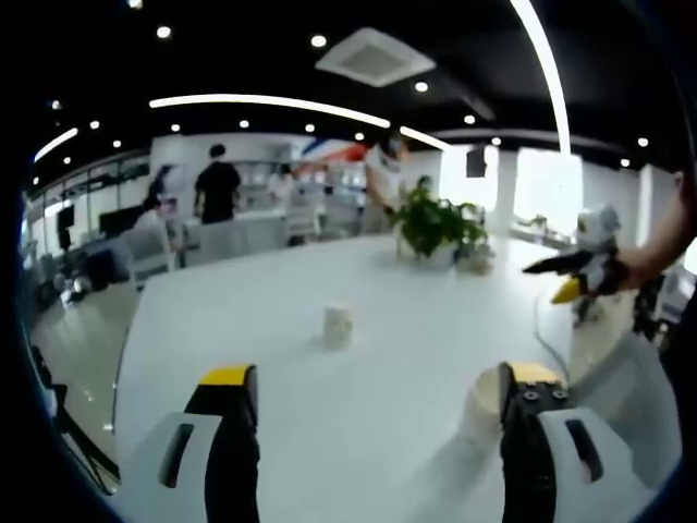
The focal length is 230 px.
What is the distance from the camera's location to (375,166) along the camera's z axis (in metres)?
1.648

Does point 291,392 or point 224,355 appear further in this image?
point 224,355

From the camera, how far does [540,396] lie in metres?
0.060

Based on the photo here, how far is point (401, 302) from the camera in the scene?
623 mm

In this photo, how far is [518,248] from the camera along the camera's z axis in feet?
4.633

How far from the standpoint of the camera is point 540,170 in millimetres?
3771

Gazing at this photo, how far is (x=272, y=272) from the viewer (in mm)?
795

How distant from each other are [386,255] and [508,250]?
0.884 metres

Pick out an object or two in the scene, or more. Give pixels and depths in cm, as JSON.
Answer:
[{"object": "paper cup", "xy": [339, 325], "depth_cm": 40.7}, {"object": "white table", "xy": [414, 316], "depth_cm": 55.3}]

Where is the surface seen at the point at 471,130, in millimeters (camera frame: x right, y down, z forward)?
(2146, -2950, 3999)

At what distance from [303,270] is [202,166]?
14.923 feet

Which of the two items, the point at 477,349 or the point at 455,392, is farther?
the point at 477,349

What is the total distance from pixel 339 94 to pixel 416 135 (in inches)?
90.40

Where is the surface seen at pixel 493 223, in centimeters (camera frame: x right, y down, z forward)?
(292.0, -104.1, 489.2)

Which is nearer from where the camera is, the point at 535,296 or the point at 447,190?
the point at 535,296

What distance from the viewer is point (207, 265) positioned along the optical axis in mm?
846

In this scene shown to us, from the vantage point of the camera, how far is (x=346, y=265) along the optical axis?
0.908m

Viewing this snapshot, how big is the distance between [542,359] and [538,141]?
5.604m
